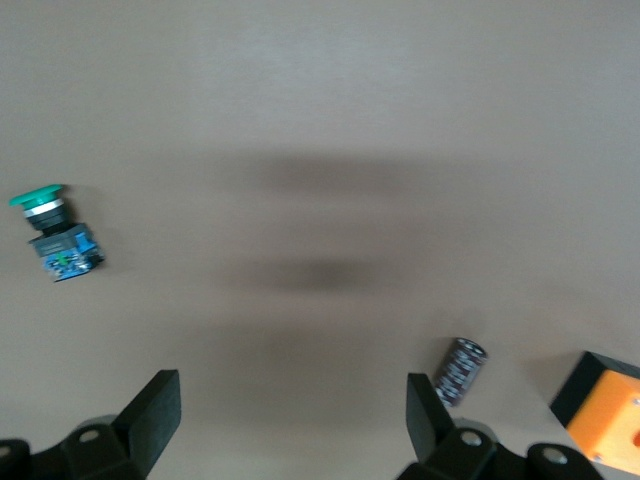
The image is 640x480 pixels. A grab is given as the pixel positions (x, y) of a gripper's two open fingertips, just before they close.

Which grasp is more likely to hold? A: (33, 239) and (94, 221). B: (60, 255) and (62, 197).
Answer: A

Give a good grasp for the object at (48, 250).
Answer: [[39, 181], [89, 274]]

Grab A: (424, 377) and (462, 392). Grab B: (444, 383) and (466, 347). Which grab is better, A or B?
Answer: A

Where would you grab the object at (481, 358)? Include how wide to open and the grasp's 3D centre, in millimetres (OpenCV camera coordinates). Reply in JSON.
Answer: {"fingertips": [[421, 365], [494, 360]], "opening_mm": 73, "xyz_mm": [134, 120, 383]}

